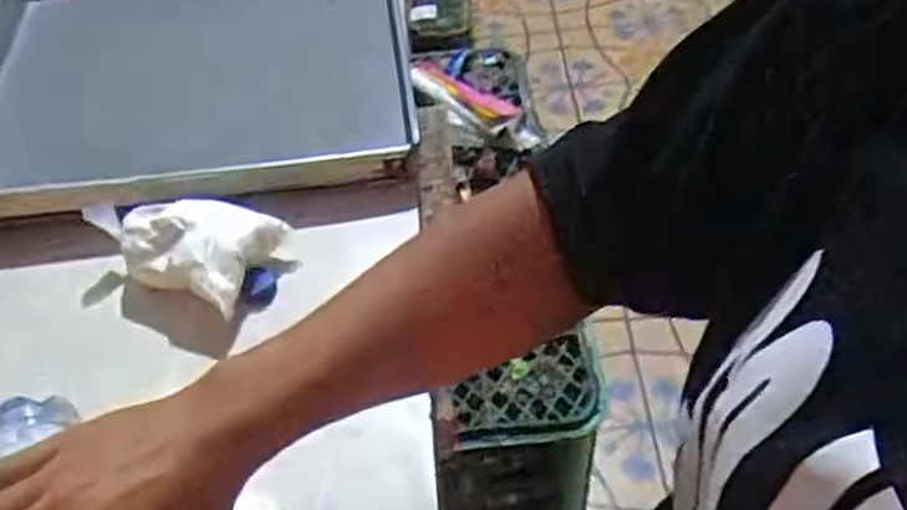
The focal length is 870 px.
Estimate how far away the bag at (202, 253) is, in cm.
71.5
